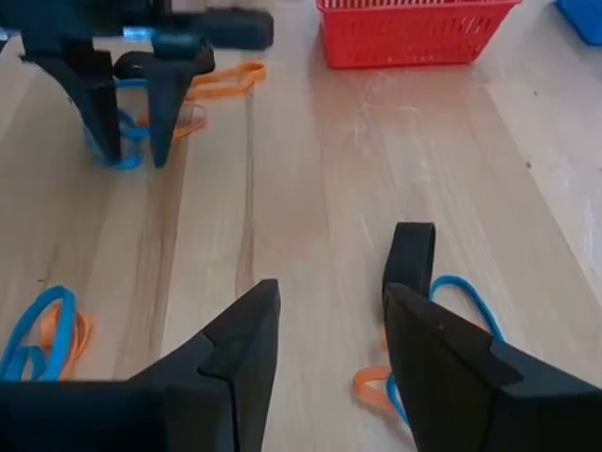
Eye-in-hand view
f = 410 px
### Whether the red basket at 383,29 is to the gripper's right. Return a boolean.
True

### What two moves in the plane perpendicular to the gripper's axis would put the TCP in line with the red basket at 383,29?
0.06 m to the right and 0.09 m up

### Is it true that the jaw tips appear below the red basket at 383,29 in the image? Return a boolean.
True

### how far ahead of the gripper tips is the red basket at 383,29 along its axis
0.25 m

